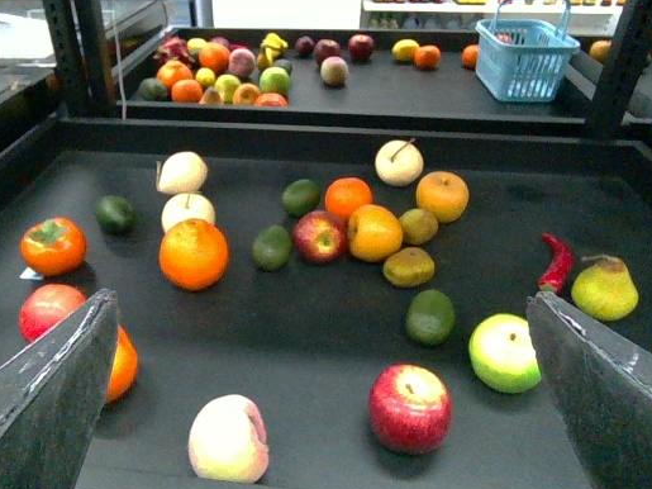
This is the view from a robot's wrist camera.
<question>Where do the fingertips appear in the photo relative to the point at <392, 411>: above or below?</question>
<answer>above</answer>
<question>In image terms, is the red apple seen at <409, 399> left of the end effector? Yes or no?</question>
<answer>no</answer>
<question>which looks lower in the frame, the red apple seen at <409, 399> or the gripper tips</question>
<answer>the red apple seen at <409, 399></answer>
